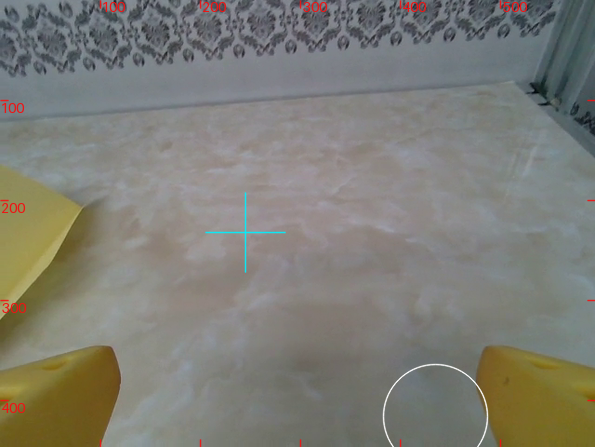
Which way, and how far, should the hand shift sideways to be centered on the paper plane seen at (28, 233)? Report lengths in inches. 7.3 inches left
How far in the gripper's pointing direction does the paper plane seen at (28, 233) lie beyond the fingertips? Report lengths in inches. 6.1 inches
